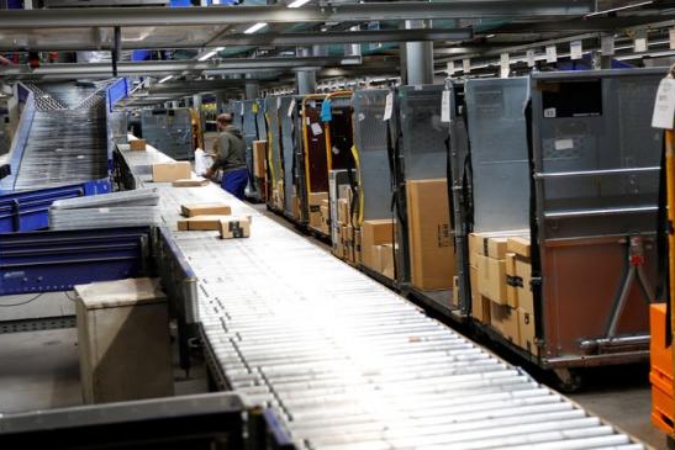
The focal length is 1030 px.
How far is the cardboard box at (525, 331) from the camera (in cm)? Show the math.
Endpoints: (524, 308), (529, 352)
Physical span ≈ 29.2 cm
Span in the image = √((529 - 524)² + (352 - 308)²) = 44 px
Distance from the camera = focal length × physical span / span in the image = 1030 × 29.2 / 44 = 683.5 cm
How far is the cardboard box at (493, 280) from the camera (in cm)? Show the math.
Endpoints: (491, 257), (495, 303)
Physical span ≈ 32.8 cm
Span in the image = √((495 - 491)² + (303 - 257)²) = 46 px
Distance from the camera = focal length × physical span / span in the image = 1030 × 32.8 / 46 = 734.4 cm
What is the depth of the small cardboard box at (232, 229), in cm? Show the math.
Endpoints: (219, 228), (250, 228)
Physical span ≈ 20.6 cm
Span in the image = 250 - 219 = 31 px
Distance from the camera = focal length × physical span / span in the image = 1030 × 20.6 / 31 = 684.5 cm
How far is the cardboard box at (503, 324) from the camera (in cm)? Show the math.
Endpoints: (491, 303), (520, 345)
Physical span ≈ 36.8 cm
Span in the image = √((520 - 491)² + (345 - 303)²) = 51 px
Distance from the camera = focal length × physical span / span in the image = 1030 × 36.8 / 51 = 743.2 cm
